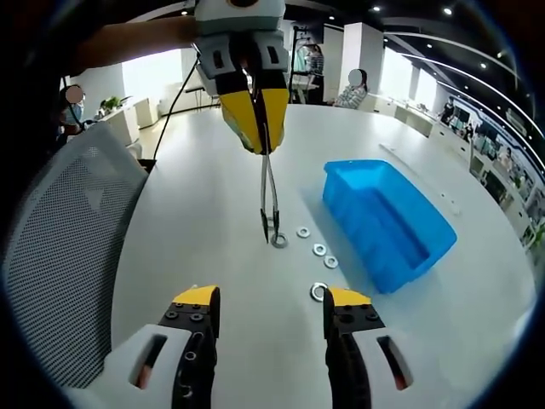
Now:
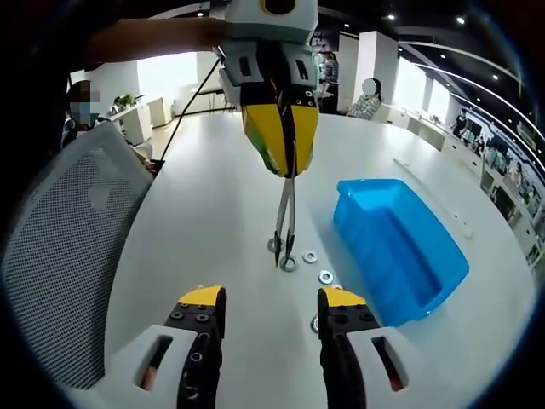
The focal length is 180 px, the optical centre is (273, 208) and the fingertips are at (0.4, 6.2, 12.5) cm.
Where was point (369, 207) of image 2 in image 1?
[356, 186]
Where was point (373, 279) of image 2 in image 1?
[364, 249]
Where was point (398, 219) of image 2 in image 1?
[385, 197]
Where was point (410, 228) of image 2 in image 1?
[397, 204]
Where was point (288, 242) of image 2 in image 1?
[275, 219]
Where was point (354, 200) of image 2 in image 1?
[342, 180]
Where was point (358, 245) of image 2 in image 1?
[347, 220]
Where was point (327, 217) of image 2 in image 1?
[317, 197]
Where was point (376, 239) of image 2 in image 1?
[365, 215]
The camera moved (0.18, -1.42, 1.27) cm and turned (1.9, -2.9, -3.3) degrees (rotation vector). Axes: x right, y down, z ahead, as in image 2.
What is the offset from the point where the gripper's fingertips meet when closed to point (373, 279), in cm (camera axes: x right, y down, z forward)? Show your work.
In image 1: (364, 249)
Lens distortion: too large to triangulate
Estimated depth ≈ 14.1 cm
Right of the camera ≈ 9.4 cm
Down from the camera ≈ 6.7 cm
Offset = (right, down, depth) - fingertips = (9.4, 6.7, 14.1) - (0.4, 6.2, 12.5) = (9.0, 0.5, 1.6) cm
Between the fingers? no
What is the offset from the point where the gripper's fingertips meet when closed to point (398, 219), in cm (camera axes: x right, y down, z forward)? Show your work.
In image 1: (385, 197)
Lens distortion: too large to triangulate
Estimated depth ≈ 21.7 cm
Right of the camera ≈ 18.3 cm
Down from the camera ≈ 1.7 cm
Offset = (right, down, depth) - fingertips = (18.3, 1.7, 21.7) - (0.4, 6.2, 12.5) = (17.9, -4.5, 9.2) cm
Between the fingers? no
